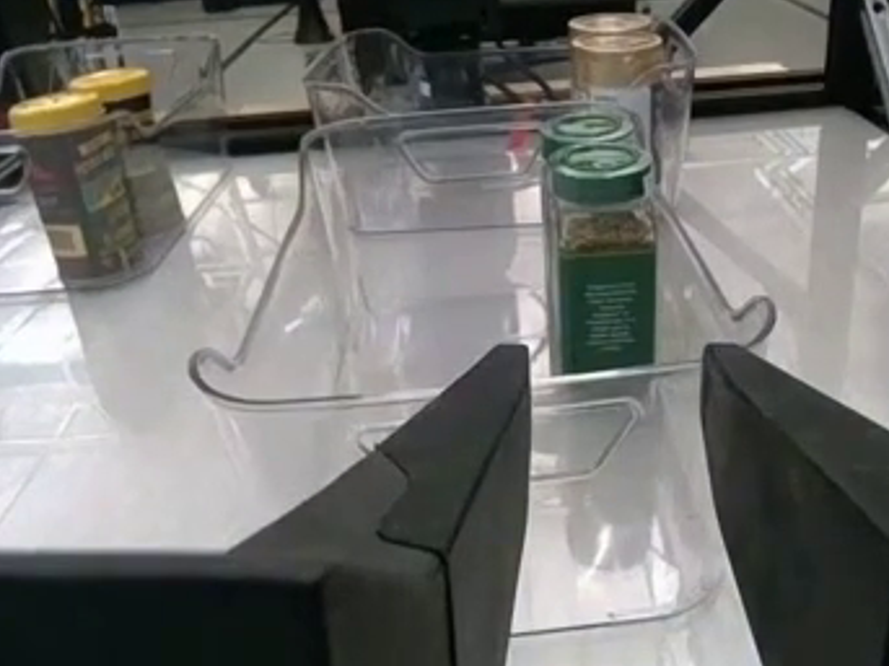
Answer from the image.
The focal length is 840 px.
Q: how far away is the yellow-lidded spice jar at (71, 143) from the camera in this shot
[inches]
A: 19 in from the camera.
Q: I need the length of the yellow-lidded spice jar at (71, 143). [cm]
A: I'd say 12 cm.
